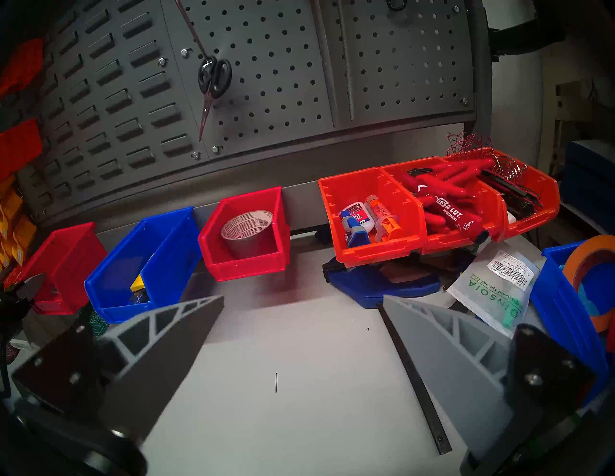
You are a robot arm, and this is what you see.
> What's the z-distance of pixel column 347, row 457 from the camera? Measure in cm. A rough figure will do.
It's about 19cm away.
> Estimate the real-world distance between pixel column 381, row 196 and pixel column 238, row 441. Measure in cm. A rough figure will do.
That's roughly 36cm.
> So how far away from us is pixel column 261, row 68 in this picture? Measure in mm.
Depth: 315mm.
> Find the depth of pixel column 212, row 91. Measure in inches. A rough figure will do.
Maybe 12in.
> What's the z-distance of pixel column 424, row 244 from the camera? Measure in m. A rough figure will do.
I'd estimate 0.26m.
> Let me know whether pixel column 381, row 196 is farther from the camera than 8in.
yes
